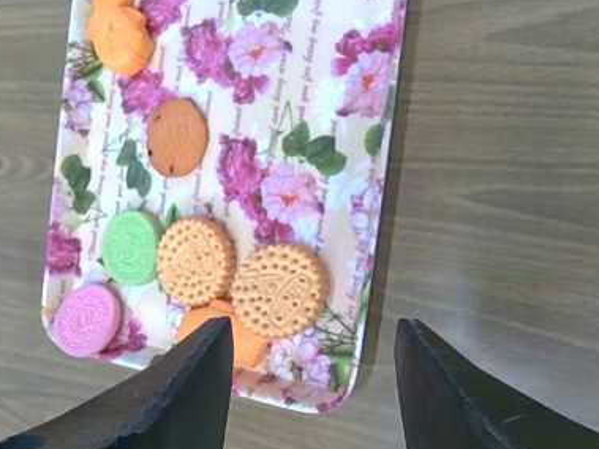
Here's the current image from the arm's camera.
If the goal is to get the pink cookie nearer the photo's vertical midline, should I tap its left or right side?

left

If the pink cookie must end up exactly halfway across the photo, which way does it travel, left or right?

right

